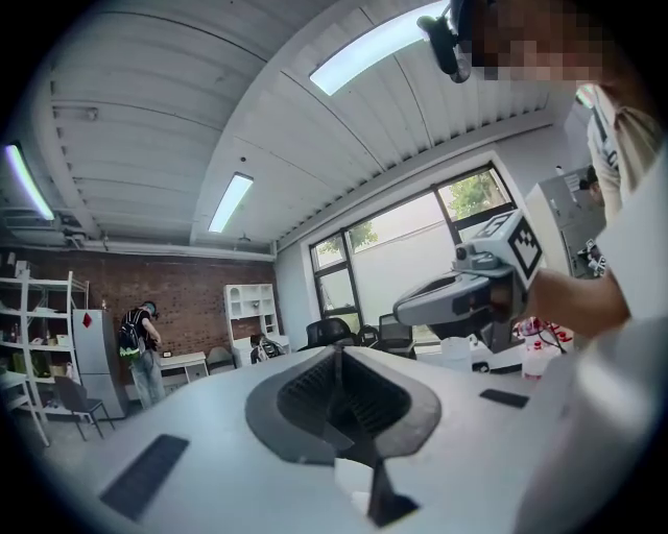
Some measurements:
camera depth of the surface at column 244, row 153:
128 centimetres
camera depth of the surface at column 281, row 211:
249 centimetres
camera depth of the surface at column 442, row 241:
196 centimetres
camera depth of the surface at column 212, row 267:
267 centimetres
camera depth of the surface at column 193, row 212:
182 centimetres
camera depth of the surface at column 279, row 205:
233 centimetres
